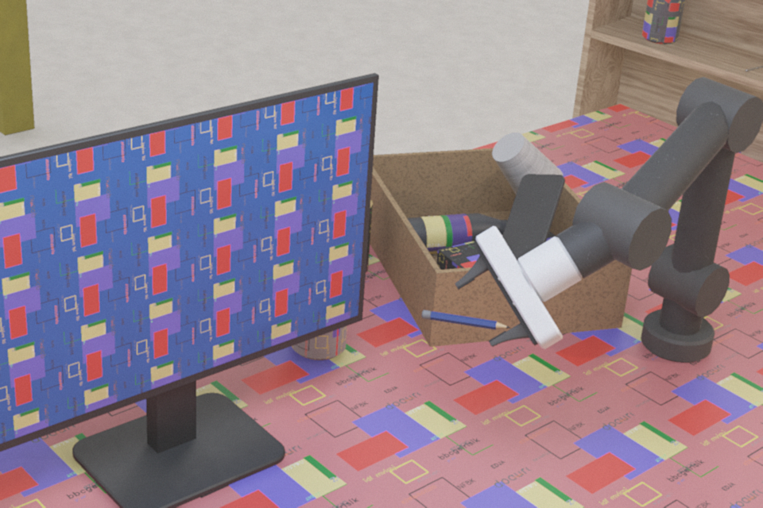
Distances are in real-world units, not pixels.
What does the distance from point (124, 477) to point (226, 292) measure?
25.0 centimetres

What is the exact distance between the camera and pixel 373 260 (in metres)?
2.072

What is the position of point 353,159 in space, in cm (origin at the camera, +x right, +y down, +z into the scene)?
(-3.4, -11.4, 157.8)

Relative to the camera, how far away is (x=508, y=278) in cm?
151.3

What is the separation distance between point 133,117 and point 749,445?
3.388 m

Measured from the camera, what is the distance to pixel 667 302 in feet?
6.094

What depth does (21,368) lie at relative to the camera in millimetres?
1388

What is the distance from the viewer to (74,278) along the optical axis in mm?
1384

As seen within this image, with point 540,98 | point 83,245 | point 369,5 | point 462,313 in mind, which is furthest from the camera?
point 369,5

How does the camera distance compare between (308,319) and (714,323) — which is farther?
(714,323)

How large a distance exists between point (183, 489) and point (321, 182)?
0.395m

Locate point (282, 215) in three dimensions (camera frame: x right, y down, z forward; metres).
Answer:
(-0.117, -0.045, 1.540)

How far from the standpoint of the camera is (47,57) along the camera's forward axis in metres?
5.177

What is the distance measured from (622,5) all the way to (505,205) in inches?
35.09

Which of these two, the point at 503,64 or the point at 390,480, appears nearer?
the point at 390,480

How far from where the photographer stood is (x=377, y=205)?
2059 millimetres

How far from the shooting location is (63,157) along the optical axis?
131.5 cm
